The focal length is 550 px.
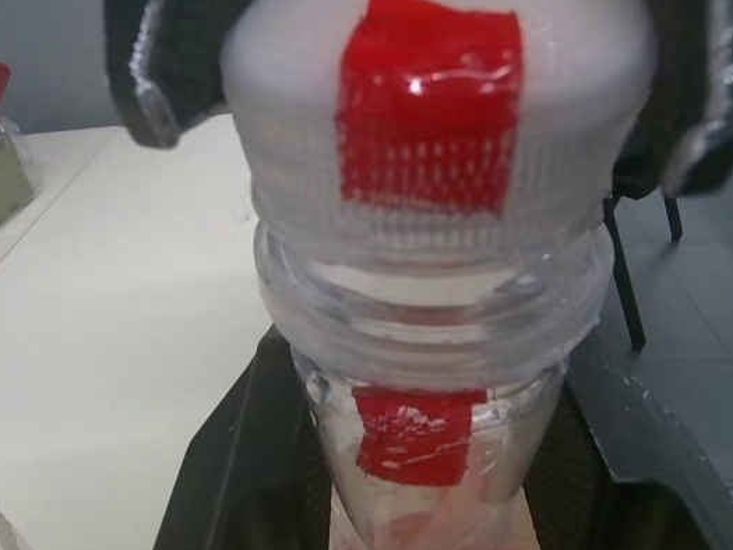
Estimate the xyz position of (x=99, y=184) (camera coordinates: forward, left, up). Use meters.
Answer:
(0.510, 0.249, 0.084)

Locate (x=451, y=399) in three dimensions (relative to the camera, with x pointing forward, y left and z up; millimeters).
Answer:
(55, -8, -12)

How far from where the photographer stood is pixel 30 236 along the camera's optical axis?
1.451ft

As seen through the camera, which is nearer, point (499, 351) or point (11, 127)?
point (499, 351)

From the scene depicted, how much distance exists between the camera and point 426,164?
4.8 cm

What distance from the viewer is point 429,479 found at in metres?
0.06

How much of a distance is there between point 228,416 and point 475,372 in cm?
2.9

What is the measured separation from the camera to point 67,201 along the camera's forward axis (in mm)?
487

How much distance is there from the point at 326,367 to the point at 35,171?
1.940 ft

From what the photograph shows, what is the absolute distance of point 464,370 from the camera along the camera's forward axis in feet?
0.18

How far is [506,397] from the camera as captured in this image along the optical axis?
0.186 ft

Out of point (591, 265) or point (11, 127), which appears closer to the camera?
point (591, 265)

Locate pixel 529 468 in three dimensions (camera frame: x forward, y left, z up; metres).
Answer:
(0.072, -0.021, -0.025)

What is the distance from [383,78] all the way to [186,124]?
23mm

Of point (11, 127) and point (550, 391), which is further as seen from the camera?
point (11, 127)

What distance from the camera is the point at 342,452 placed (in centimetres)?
6.3

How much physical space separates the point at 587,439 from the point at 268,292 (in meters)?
0.04

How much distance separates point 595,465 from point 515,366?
0.01m

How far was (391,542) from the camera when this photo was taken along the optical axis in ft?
0.23

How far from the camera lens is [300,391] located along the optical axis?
65 millimetres

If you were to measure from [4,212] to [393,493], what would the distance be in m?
0.51
